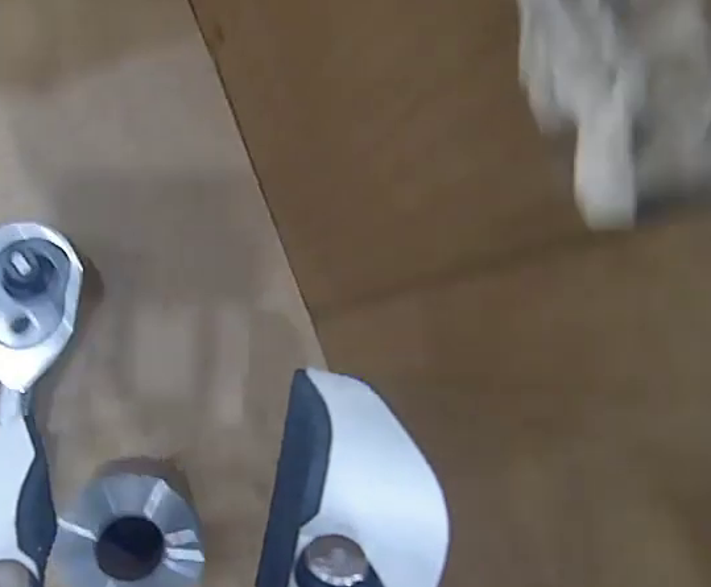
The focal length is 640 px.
Query: The point at x=682, y=544 and the small round metal socket at pixel x=128, y=552: which of them is farther from the lens?
Result: the small round metal socket at pixel x=128, y=552
Query: Report the depth value at the point at x=284, y=25.
Result: 15.3 centimeters
Query: How far does the camera sit from the ratchet wrench at pixel x=30, y=306?
Result: 16.8 centimeters
Query: Determine whether the point at x=13, y=246 is positioned at a distance of less than 10 centimeters from the camera.
Result: no
